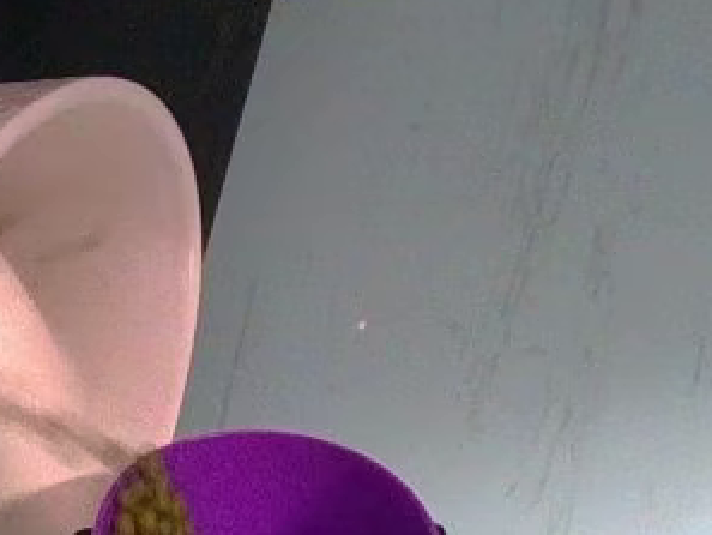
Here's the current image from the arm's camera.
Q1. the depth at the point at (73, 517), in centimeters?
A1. 21.7cm

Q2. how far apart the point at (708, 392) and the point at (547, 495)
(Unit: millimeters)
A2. 132mm

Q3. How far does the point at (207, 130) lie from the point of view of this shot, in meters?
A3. 0.417m

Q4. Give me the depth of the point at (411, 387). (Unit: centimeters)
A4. 73.4cm

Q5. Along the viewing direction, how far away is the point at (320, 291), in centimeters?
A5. 75.0cm

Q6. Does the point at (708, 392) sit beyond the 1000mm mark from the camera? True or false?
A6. False

